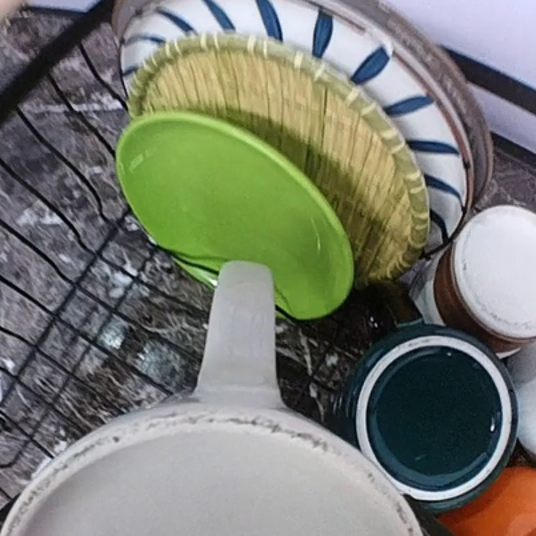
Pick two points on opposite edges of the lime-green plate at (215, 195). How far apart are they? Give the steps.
Real span ~ 14.3 cm
Edges: (132, 124), (339, 304)
Span in pixels = sqrt((339 - 132)**2 + (304 - 124)**2) = 274 px
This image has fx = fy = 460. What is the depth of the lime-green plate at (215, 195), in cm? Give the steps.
Depth = focal length * real span / span in pixels = 460 * 14.3 / 274 = 24.0 cm
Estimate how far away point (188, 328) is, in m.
0.31
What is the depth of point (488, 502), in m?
0.20
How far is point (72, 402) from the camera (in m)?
0.31
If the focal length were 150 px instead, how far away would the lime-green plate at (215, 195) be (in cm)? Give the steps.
Depth = focal length * real span / span in pixels = 150 * 14.3 / 274 = 7.8 cm
